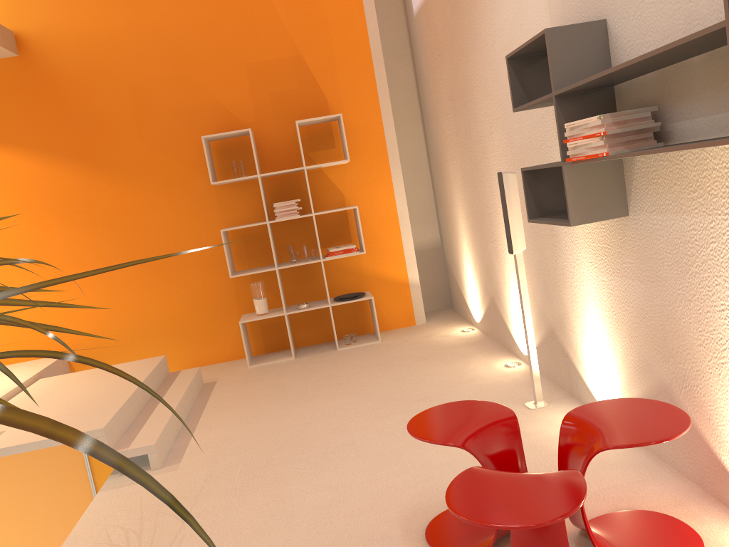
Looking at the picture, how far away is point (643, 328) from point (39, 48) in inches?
206

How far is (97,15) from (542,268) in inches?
170

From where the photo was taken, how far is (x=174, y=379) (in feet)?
16.1

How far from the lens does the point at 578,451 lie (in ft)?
6.93

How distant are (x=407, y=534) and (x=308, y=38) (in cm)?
445

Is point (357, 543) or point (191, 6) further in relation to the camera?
point (191, 6)

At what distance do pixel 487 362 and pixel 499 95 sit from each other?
71.7 inches

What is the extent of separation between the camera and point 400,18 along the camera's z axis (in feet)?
20.1

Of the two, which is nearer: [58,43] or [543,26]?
[543,26]

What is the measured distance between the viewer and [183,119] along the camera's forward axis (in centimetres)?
556

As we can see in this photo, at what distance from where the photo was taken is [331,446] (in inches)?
137

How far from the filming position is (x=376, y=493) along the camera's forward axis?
2.84 metres

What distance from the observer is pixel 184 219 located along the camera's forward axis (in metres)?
5.66

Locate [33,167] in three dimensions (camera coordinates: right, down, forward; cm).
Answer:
(-287, -92, 548)

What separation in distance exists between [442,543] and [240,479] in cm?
129

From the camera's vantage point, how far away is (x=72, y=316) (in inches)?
223

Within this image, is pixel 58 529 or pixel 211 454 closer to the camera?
pixel 211 454

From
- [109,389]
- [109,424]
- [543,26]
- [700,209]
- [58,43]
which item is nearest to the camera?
[700,209]

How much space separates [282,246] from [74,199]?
1853 mm

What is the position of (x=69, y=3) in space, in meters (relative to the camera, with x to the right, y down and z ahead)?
(-2.50, -2.29, 5.36)

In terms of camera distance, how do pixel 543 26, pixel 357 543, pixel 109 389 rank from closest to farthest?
pixel 357 543, pixel 543 26, pixel 109 389

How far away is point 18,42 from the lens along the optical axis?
5351 mm

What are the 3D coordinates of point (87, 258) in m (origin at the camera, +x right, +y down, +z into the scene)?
(-2.47, -0.14, 5.61)
